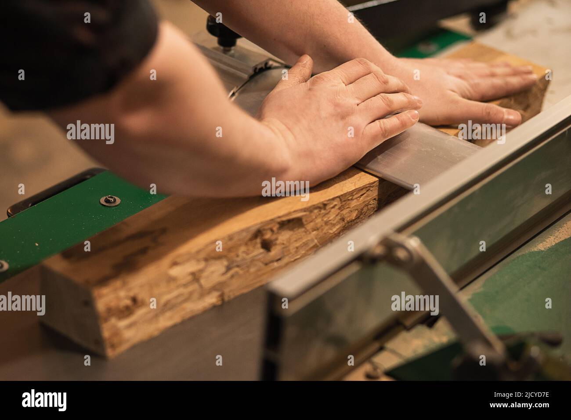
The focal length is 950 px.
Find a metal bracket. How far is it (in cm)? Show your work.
Position in the image: (439, 287)
Endpoints: (387, 237), (504, 359)
Apparent size = √((504 - 387)² + (359 - 237)²) = 169 px
Real size ≈ 16.1 cm
Distance = focal length · real size / apparent size = 950 · 16.1 / 169 = 90.5 cm
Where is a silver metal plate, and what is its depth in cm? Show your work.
Position in the image: (416, 156)
Endpoints: (356, 166), (479, 146)
Apparent size = √((479 - 356)² + (166 - 146)²) = 125 px
Real size ≈ 15.2 cm
Distance = focal length · real size / apparent size = 950 · 15.2 / 125 = 115.5 cm
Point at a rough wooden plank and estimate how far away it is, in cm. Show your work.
Position in the image: (195, 260)
Endpoints: (45, 321), (538, 109)
Apparent size = √((538 - 45)² + (321 - 109)²) = 537 px
Real size ≈ 58.7 cm
Distance = focal length · real size / apparent size = 950 · 58.7 / 537 = 103.8 cm
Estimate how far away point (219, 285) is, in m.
1.061
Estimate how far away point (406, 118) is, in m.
1.160
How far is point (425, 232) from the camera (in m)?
0.977
